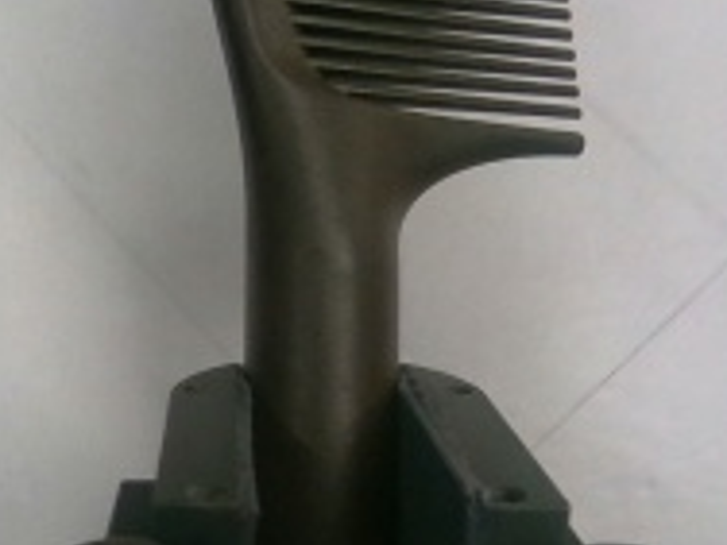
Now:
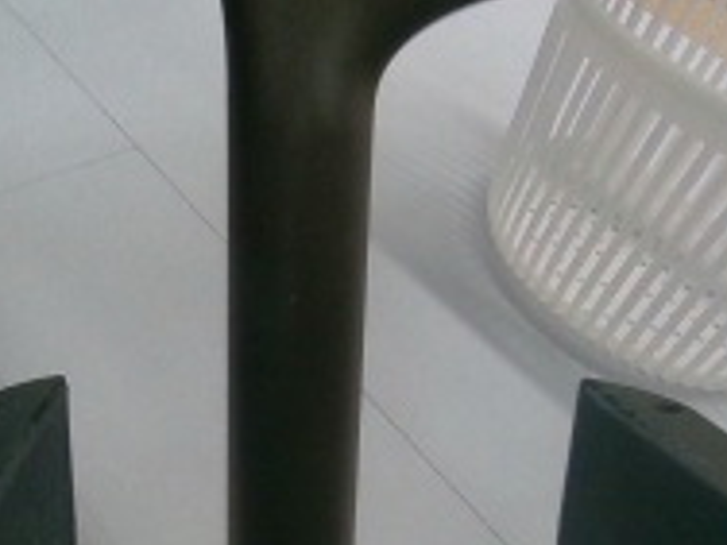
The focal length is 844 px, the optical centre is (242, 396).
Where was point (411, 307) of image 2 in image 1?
out of view
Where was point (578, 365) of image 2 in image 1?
out of view
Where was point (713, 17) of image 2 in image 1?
out of view
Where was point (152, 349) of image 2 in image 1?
out of view
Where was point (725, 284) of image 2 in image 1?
out of view
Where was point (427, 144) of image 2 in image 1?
out of view
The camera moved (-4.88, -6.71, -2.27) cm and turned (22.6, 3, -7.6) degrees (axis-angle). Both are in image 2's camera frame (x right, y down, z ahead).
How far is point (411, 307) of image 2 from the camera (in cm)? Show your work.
Same point in image 1: out of view, so can't triangulate
Estimated depth ≈ 28.6 cm
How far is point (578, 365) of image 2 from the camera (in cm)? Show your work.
Same point in image 1: out of view, so can't triangulate
Estimated depth ≈ 28.1 cm
